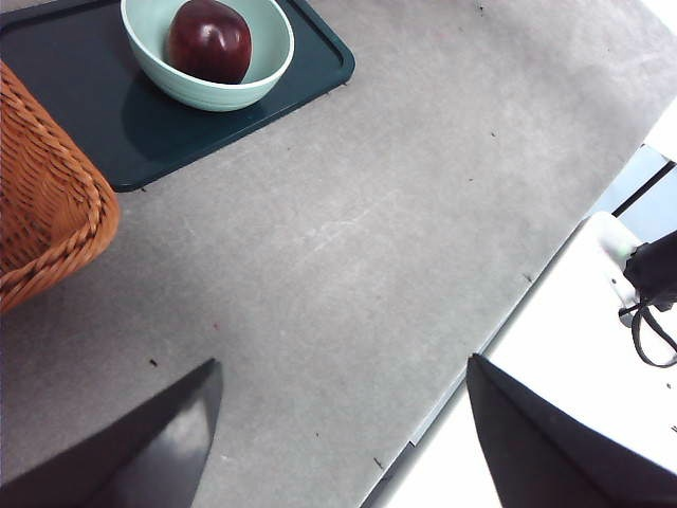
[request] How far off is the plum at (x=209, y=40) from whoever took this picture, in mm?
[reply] Estimated at 340 mm.
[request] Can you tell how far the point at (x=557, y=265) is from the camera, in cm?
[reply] Around 45.3 cm.
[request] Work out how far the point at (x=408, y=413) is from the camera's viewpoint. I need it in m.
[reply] That's 0.341 m.
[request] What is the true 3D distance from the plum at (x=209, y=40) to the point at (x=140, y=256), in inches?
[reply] I get 6.3 in.
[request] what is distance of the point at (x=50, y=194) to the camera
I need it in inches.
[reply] Somewhere near 11.0 in.
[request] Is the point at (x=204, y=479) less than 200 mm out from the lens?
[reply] Nope
